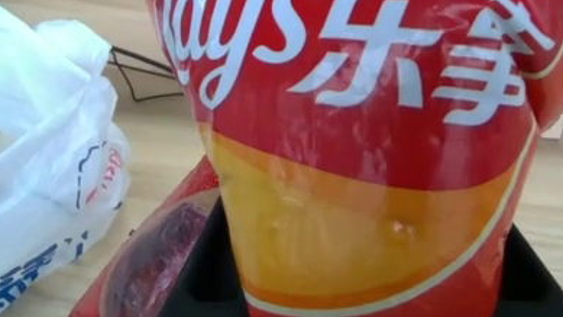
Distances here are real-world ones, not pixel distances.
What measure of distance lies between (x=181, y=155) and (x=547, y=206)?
0.29 metres

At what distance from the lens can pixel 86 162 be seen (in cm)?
23.6

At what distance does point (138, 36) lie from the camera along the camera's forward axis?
0.57 m

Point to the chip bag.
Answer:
[377,165]

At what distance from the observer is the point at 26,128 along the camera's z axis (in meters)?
0.31

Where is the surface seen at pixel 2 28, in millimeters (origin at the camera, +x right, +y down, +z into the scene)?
(-173, -81, 312)

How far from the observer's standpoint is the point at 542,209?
0.33 metres

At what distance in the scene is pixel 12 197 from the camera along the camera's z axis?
8.35 inches

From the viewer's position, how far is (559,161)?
38.7 cm

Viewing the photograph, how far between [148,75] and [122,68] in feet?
0.12

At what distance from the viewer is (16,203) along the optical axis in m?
0.21

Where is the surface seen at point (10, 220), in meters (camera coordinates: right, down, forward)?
(-0.117, 0.028, 0.214)

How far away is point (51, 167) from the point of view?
226mm
